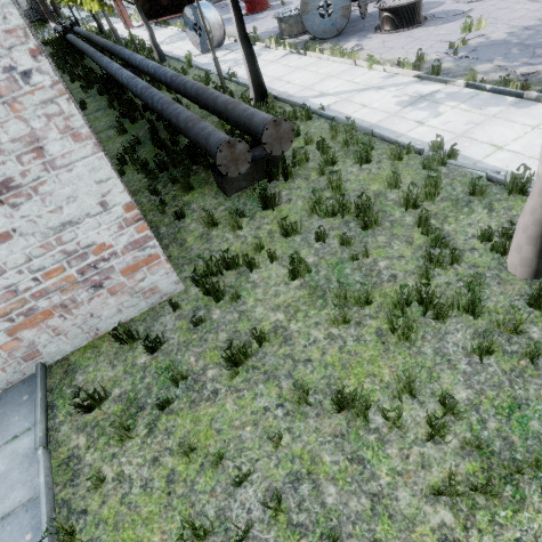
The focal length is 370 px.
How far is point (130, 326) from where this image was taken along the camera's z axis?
5981 millimetres

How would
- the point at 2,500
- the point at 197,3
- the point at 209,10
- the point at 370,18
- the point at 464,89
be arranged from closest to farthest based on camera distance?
the point at 2,500
the point at 464,89
the point at 197,3
the point at 370,18
the point at 209,10

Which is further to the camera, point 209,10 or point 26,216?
point 209,10

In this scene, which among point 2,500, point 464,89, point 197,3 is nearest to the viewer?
point 2,500

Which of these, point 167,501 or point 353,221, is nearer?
point 167,501

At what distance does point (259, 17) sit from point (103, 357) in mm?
24116

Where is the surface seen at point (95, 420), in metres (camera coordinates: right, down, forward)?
(-2.29, 1.96, 4.88)

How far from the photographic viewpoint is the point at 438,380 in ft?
13.4

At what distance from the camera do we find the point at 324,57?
13529 mm

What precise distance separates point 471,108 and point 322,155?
380cm

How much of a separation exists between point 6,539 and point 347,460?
382cm

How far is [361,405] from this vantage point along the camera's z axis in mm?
3811

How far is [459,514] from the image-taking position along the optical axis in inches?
126

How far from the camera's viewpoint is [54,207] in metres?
4.71

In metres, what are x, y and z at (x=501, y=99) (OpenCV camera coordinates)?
(5.38, -3.98, 8.29)

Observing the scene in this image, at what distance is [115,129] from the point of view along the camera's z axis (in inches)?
532

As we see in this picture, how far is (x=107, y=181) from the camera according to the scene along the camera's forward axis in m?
4.85

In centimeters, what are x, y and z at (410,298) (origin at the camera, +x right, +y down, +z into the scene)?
(186, 37, 477)

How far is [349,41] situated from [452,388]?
1490cm

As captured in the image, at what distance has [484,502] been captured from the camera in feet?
10.5

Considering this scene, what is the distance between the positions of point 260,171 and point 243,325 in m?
4.10

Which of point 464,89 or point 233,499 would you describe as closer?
point 233,499

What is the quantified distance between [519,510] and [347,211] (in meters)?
4.78
